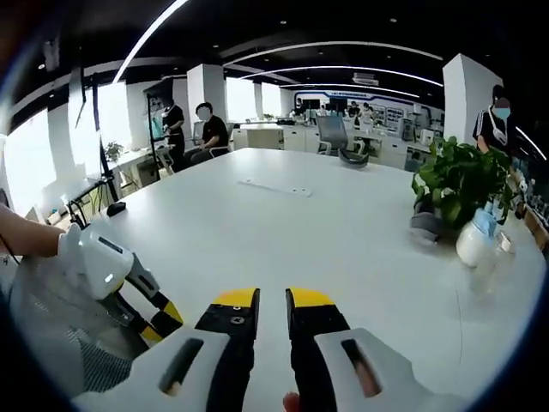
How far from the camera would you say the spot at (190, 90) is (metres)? The z-distance from the camera to the spot at (190, 90) is 3.34 metres.
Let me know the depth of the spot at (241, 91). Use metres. The spot at (241, 91) is at a depth of 4.36 metres.
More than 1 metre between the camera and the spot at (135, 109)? Yes
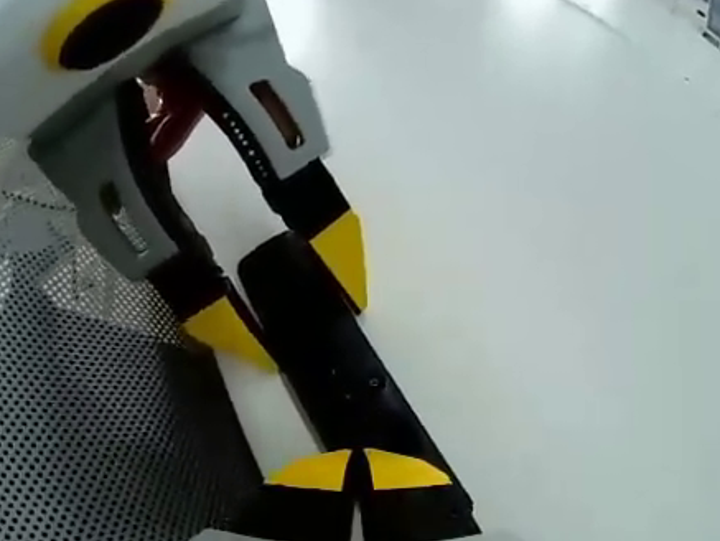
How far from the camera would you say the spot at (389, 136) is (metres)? The z-distance from the camera to the spot at (389, 136) is 0.21 metres.
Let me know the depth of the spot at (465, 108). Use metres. The spot at (465, 108) is at a depth of 0.22 metres.
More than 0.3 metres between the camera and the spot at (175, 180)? No
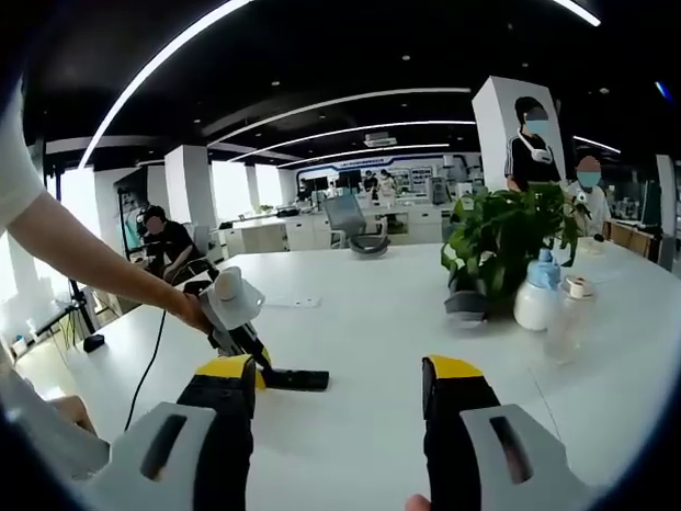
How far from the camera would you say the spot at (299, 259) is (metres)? The z-distance from the camera to the spot at (299, 259) is 1.09 metres.
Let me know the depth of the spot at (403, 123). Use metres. The spot at (403, 123) is at a depth of 4.15 metres.
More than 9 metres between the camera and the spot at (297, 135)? No
